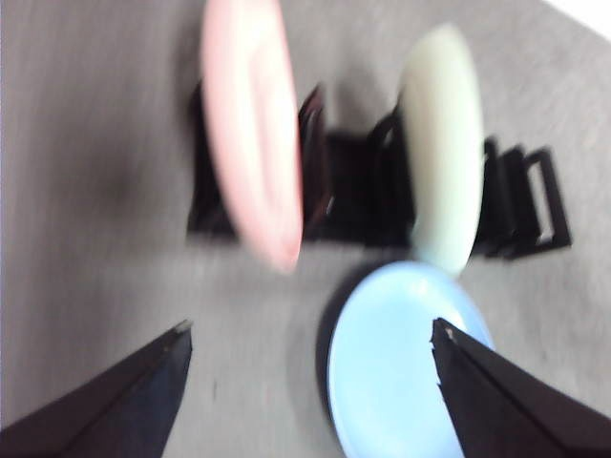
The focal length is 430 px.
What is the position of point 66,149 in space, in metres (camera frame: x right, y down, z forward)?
(-0.177, -0.058, 0.314)

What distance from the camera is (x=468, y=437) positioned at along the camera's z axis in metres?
0.101

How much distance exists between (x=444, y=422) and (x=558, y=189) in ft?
0.958

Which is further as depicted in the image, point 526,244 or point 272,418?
point 526,244

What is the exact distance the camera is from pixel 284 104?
28.7 cm

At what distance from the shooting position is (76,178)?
312mm

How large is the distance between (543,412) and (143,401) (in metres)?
0.079

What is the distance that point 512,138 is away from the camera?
2.017 feet

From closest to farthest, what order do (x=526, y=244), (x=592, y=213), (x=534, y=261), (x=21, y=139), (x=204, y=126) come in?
(x=21, y=139), (x=204, y=126), (x=526, y=244), (x=534, y=261), (x=592, y=213)

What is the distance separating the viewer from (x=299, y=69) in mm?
451

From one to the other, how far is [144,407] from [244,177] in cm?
15.2

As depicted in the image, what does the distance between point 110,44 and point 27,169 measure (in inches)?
5.00

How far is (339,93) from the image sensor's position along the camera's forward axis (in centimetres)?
47.0

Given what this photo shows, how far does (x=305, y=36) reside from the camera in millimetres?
470

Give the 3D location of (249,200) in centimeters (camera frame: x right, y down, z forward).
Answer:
(-3.5, -1.6, 23.8)

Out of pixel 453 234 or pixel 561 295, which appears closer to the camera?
pixel 453 234

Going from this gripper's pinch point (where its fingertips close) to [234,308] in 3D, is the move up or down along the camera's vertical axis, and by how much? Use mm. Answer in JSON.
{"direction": "down", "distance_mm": 33}

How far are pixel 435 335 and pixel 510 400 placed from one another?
0.037 metres

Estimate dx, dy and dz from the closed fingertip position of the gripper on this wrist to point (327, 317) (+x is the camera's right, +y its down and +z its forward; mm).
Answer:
(12, 48, 260)

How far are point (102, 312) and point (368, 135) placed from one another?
0.283 metres

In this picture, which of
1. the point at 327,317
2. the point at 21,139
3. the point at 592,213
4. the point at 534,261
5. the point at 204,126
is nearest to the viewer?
the point at 21,139

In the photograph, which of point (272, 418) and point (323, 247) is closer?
point (272, 418)

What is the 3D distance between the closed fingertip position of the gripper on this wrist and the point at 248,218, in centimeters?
13.2

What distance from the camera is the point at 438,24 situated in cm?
60.6

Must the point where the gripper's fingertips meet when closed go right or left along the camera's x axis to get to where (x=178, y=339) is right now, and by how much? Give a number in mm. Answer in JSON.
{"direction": "left", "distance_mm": 36}

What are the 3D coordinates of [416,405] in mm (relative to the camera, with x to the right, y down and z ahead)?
(95, 161, 397)

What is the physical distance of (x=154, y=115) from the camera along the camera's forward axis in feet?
1.166
